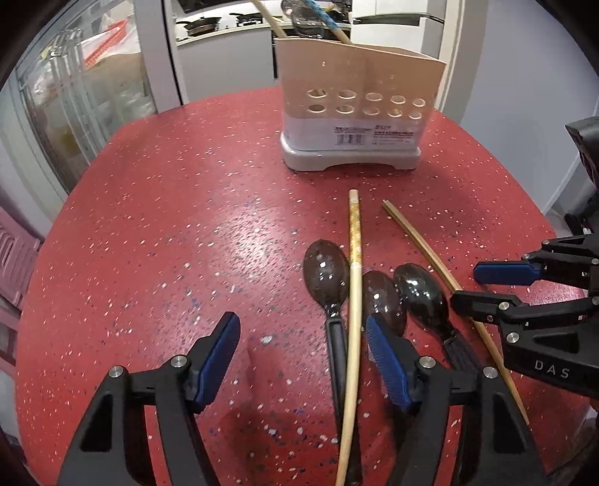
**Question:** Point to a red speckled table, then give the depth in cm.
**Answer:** column 168, row 224, 18.8 centimeters

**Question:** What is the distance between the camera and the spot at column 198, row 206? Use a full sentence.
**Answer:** From the viewpoint of this photo, the spot at column 198, row 206 is 19.9 centimeters away.

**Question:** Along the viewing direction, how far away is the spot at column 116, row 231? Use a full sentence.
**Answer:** The distance from the camera to the spot at column 116, row 231 is 18.6 centimeters.

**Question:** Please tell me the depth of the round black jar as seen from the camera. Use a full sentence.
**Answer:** No round black jar in view, so I can't say.

